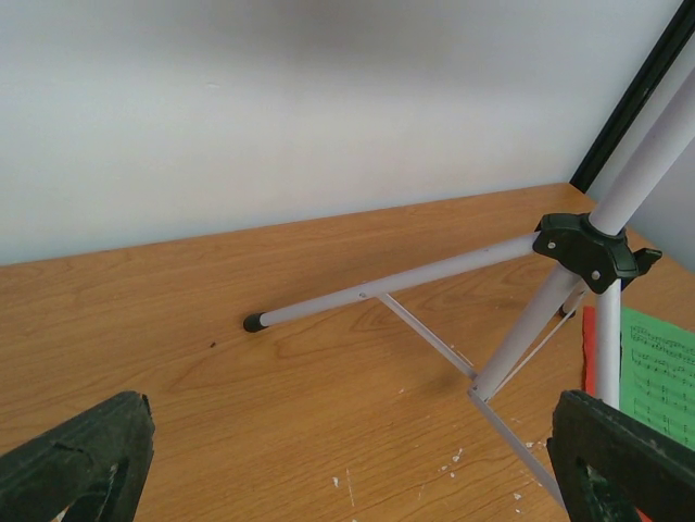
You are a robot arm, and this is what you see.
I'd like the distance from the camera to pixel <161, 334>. It's roughly 43.2 centimeters from the lens.
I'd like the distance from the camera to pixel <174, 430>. It's roughly 36.6 centimeters from the lens.
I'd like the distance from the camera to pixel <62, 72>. It's roughly 37.3 centimeters from the lens.
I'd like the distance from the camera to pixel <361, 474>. It's roughly 36.7 centimeters from the lens.
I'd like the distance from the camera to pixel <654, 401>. It's roughly 47.7 centimeters from the lens.
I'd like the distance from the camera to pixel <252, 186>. It's roughly 54.3 centimeters from the lens.
